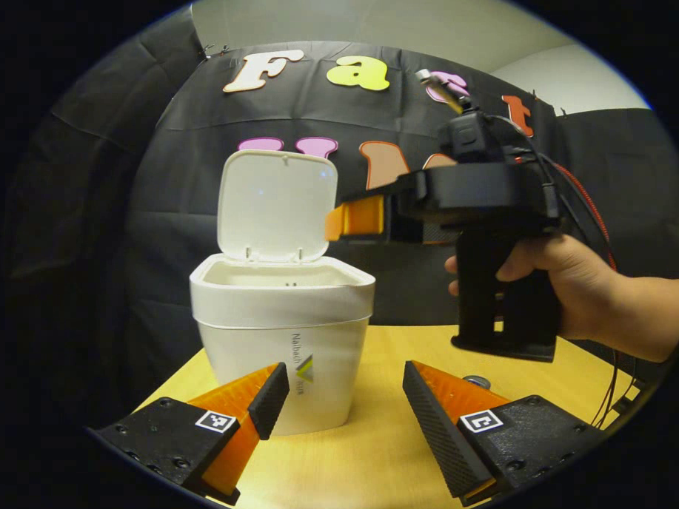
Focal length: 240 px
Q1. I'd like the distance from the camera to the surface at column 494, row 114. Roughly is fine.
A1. 23 in

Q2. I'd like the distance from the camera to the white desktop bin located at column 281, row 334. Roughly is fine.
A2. 8 in

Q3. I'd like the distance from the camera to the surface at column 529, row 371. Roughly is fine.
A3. 14 in

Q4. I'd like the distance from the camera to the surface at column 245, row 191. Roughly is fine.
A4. 13 in

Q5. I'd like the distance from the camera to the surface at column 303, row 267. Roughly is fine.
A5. 15 in

